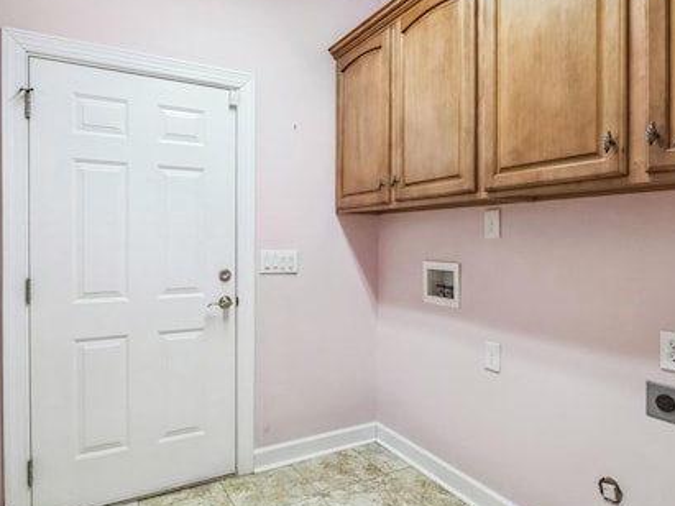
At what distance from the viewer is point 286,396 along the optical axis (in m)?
2.39

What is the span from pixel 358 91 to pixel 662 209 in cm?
146

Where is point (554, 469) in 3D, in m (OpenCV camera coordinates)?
(0.82, 0.81, 1.68)

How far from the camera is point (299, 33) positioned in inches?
93.4

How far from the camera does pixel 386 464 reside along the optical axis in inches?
93.0

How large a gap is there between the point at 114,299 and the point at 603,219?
6.54ft

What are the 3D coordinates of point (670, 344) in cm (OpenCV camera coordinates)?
(100, 27, 133)

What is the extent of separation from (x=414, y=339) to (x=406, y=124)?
113cm

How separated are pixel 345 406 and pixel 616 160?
76.4 inches

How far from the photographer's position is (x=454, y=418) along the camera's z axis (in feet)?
6.97

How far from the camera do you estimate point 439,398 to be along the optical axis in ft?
7.24

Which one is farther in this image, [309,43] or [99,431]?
[309,43]

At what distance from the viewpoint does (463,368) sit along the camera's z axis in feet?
6.76

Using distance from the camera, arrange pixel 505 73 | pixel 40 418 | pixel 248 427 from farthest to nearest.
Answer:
pixel 248 427, pixel 40 418, pixel 505 73

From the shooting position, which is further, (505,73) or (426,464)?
(426,464)

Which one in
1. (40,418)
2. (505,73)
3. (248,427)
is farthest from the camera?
(248,427)

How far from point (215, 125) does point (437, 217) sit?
1.20m

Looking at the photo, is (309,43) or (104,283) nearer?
(104,283)

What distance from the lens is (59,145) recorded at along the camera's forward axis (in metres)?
1.83

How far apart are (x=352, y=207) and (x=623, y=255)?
1.27 m

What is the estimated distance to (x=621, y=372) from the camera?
146cm

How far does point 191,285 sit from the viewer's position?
211 centimetres

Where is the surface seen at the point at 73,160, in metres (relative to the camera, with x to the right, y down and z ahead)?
(-1.14, -0.40, 1.85)
